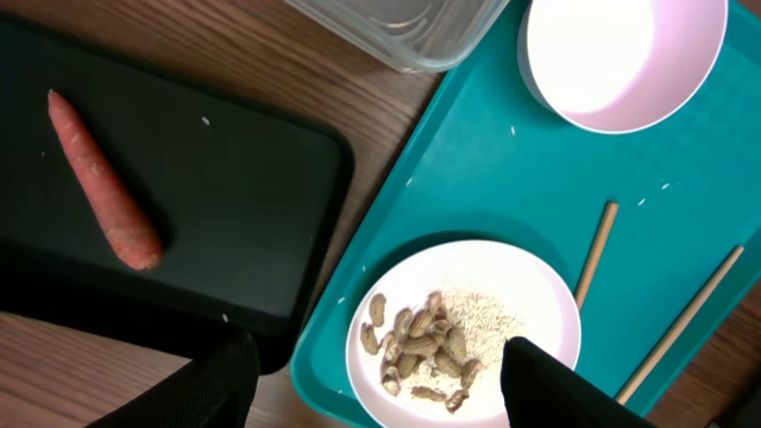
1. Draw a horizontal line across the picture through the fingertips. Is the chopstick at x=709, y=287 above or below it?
Above
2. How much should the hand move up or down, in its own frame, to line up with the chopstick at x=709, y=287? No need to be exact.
12 centimetres down
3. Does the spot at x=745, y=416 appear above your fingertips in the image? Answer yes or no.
No
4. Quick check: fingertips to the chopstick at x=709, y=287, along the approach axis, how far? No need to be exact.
19 centimetres
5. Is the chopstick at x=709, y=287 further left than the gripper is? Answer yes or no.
No
